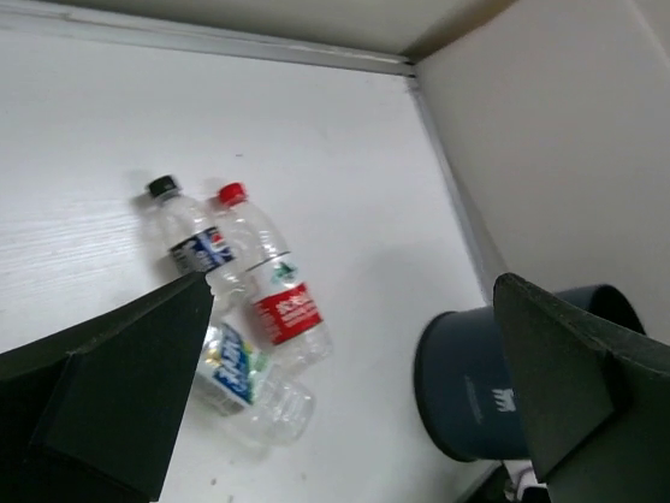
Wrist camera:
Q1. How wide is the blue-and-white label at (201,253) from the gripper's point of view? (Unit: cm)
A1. 5.3 cm

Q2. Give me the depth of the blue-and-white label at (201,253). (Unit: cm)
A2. 47.1 cm

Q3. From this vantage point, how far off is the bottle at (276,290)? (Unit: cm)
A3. 51.8 cm

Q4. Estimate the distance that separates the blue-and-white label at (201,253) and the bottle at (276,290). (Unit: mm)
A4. 91 mm

